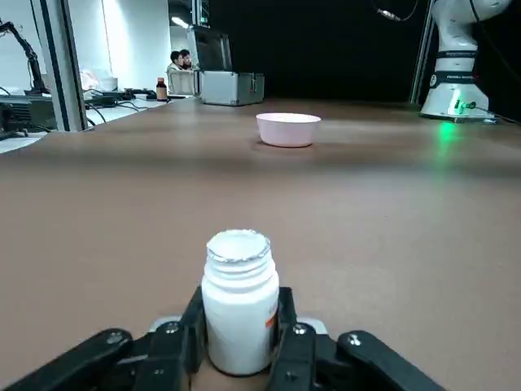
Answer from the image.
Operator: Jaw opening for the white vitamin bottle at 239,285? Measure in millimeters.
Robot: 30 mm
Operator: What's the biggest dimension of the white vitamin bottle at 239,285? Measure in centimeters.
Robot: 6.2 cm
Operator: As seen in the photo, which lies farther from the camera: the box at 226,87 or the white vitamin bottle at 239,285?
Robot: The box
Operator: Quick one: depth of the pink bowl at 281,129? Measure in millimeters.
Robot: 543 mm
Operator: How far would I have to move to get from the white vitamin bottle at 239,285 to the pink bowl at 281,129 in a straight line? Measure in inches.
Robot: 17.7 in
